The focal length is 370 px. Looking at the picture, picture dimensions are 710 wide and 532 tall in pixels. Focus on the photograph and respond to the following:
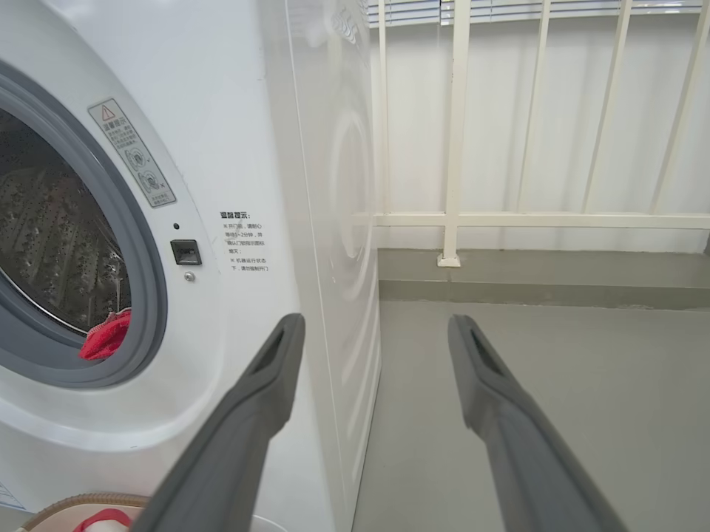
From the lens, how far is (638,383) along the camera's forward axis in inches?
29.32

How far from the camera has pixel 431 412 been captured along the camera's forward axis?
71.9 centimetres

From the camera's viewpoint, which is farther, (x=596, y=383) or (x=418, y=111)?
(x=418, y=111)

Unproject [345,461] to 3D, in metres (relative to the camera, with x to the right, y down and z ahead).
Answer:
(-0.013, 0.254, 0.450)

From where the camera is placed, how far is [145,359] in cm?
36.5

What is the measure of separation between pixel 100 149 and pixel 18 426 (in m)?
0.389

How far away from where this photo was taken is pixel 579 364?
0.818 meters

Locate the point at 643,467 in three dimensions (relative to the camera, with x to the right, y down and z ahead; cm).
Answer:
(48.6, 33.9, 55.7)

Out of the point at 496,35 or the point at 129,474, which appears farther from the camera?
the point at 496,35

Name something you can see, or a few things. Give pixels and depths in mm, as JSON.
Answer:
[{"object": "cream railing", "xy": [458, 148], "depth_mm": 1079}]

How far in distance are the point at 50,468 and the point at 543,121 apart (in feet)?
4.567

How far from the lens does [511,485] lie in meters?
0.060

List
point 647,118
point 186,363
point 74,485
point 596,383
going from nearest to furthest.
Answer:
point 186,363, point 74,485, point 596,383, point 647,118

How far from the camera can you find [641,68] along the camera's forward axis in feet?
3.330

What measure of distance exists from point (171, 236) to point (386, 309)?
0.865 m

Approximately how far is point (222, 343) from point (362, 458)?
398 mm

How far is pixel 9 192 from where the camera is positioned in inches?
22.10

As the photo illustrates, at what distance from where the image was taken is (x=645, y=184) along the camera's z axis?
3.629ft
